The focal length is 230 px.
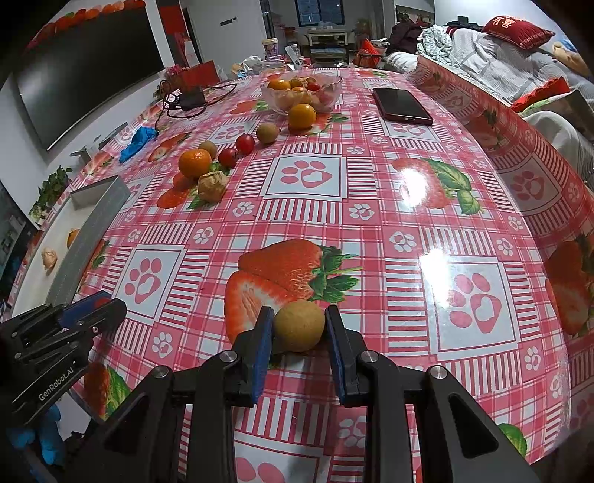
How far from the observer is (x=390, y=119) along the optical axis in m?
0.26

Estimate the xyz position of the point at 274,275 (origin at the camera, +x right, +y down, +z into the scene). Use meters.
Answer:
(-0.016, 0.014, 0.148)

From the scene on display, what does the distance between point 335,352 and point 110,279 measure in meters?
0.22

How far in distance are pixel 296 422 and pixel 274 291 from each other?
3.12 inches

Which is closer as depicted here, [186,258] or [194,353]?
[194,353]

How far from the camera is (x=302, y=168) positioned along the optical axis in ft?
0.69

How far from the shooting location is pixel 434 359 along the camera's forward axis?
0.10m

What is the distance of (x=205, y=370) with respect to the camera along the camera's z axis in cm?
6.5

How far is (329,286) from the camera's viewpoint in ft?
0.46

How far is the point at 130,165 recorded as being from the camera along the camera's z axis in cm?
31.8

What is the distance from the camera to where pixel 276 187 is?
0.20m

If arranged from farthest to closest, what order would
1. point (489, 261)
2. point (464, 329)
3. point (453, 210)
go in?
point (453, 210) > point (489, 261) > point (464, 329)

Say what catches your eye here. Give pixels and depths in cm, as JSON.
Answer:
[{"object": "round yellow-brown fruit", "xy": [299, 325], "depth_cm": 10.1}]

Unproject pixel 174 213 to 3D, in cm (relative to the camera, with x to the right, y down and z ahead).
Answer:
(-12.5, -4.1, 20.3)

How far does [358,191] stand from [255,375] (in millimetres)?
163

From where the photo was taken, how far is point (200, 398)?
5.2 centimetres

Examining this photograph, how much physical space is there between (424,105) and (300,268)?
1.266 feet

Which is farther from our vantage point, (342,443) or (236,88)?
(236,88)
